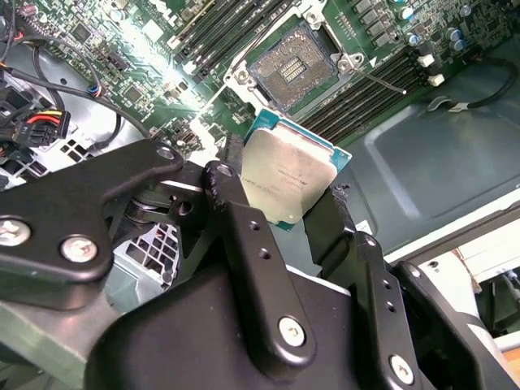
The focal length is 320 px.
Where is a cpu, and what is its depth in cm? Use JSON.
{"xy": [288, 175], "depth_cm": 14.6}
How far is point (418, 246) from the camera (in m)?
0.182
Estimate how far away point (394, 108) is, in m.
0.288
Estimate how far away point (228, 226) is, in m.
0.084
